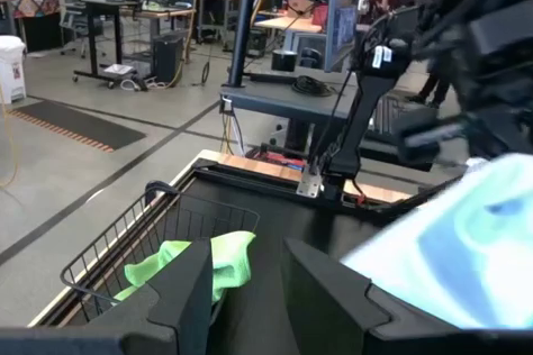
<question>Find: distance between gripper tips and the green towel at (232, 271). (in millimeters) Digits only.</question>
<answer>380</answer>
